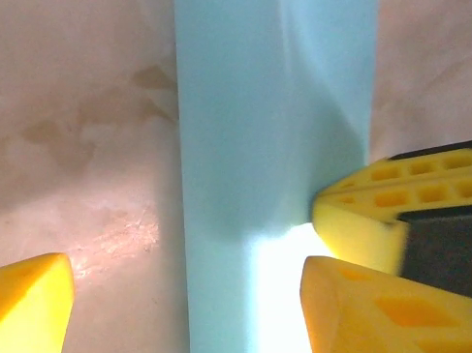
planar TCP move to the light turquoise paper sheet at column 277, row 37 ... 1.2 inches right / 1.8 inches up
remaining stroke from the fingertips to the light turquoise paper sheet ... 2.4 inches
